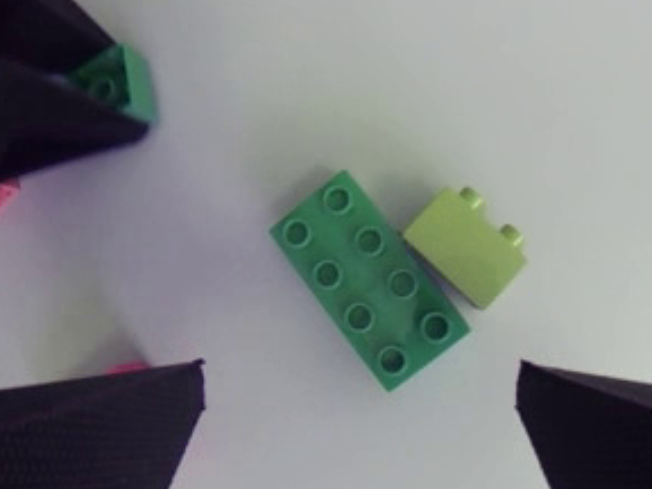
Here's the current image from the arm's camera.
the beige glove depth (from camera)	not found
depth reading for the large dark green brick	15.2 cm
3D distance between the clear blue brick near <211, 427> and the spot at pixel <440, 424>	clear blue brick not visible
the small green brick near <116, 78> z-depth	18.5 cm
the spot at pixel <410, 141> distance from lens	17.3 cm
lens-to-spot at pixel <395, 80> distance	17.7 cm
small lime brick (x, y)	<469, 241>
